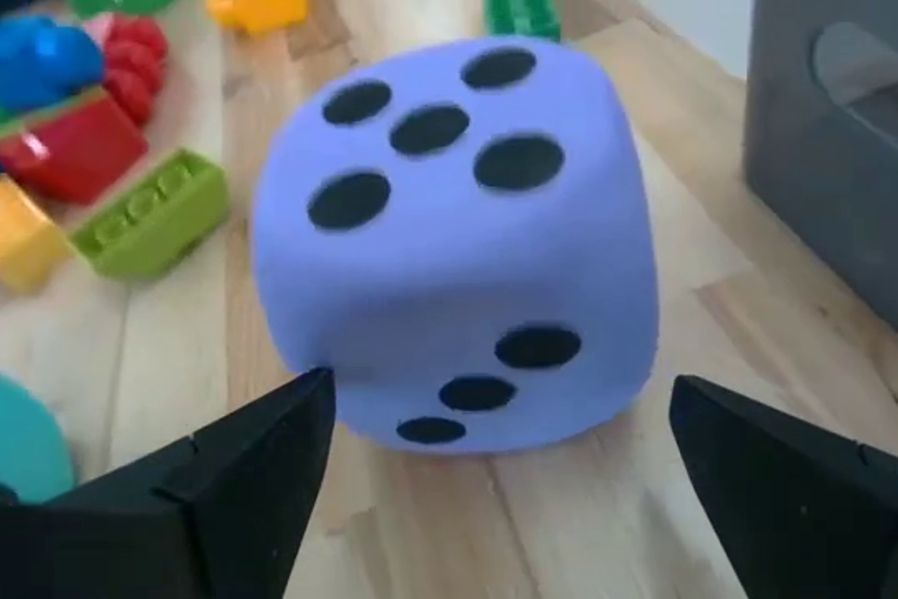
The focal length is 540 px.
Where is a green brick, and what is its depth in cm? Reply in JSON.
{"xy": [142, 233], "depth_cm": 21.4}
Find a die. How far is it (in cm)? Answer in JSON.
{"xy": [456, 272], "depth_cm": 9.3}
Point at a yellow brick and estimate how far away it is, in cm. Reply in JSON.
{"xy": [19, 243], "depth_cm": 23.6}
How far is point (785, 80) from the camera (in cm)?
14.3
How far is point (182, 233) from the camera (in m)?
0.224
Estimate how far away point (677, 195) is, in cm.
18.9
